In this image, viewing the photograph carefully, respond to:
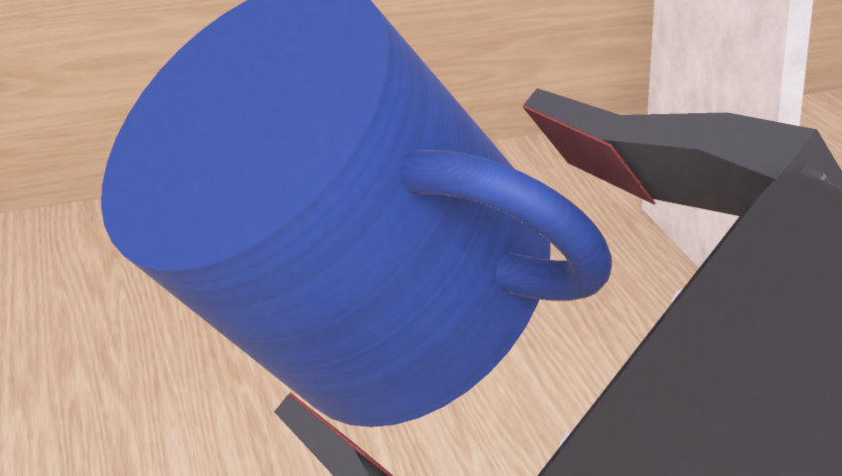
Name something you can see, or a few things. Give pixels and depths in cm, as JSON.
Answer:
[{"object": "mug", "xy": [339, 211], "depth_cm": 32.8}]

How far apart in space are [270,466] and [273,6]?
1832mm

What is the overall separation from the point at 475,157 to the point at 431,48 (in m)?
2.876

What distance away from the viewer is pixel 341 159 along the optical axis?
32.5cm

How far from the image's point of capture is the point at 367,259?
13.32 inches

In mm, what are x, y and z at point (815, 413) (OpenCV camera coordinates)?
(64, 28, 241)

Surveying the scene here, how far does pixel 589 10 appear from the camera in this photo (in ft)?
10.761

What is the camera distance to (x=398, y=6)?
10.210 ft

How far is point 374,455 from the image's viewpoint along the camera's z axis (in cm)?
217.7

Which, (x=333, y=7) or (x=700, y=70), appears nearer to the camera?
(x=333, y=7)

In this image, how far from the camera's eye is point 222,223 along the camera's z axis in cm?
33.5

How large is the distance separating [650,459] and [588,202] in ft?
9.093

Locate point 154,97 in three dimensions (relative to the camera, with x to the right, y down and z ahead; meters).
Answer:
(-0.068, -0.036, 0.379)

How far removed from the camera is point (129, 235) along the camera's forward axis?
0.352 metres

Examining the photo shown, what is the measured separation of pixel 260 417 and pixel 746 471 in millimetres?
2067

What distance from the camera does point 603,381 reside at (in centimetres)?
236.6

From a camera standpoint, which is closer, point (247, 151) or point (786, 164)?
point (786, 164)

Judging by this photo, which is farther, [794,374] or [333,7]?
[333,7]
